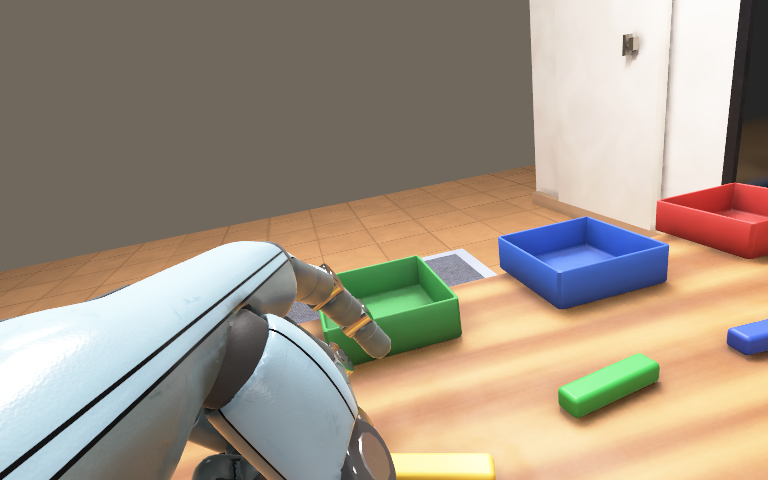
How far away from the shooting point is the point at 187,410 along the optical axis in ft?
0.243

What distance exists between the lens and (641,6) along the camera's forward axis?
2.077 metres

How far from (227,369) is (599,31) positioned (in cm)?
284.4

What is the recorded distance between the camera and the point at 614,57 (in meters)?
2.306

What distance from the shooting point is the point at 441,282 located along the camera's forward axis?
33.7 cm

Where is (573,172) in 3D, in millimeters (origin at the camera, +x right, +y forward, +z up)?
(1265, 2853, 451)

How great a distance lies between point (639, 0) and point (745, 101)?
2.428 ft

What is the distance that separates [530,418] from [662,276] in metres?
0.195

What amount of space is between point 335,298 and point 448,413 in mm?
101

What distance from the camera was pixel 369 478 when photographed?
108 millimetres

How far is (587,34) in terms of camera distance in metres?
2.463

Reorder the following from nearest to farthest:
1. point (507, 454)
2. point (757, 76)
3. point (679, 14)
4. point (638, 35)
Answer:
point (507, 454), point (757, 76), point (679, 14), point (638, 35)

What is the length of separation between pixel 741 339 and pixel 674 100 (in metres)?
2.320

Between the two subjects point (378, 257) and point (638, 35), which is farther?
point (378, 257)

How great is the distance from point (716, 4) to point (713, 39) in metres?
0.136

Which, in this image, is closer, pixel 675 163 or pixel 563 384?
pixel 563 384

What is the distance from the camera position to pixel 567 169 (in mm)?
2908

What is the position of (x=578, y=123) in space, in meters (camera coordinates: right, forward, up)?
(1.229, 2.701, 0.736)

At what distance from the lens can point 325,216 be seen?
13.270 ft

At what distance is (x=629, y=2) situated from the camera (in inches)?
84.21

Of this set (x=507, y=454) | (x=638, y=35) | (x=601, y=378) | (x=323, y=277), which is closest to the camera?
(x=323, y=277)

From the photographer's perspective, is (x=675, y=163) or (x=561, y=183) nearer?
(x=675, y=163)

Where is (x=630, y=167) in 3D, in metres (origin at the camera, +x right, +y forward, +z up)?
(1.362, 2.362, 0.401)
